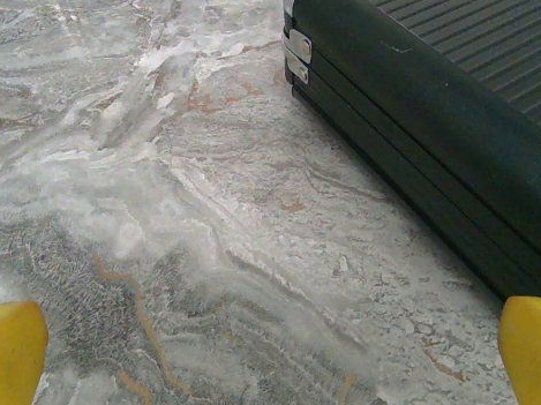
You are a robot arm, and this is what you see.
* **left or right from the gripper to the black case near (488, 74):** right
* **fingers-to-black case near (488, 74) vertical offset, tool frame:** 37 millimetres up
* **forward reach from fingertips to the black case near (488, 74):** 60 millimetres
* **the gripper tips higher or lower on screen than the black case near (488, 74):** lower
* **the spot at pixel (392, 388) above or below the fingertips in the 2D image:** below
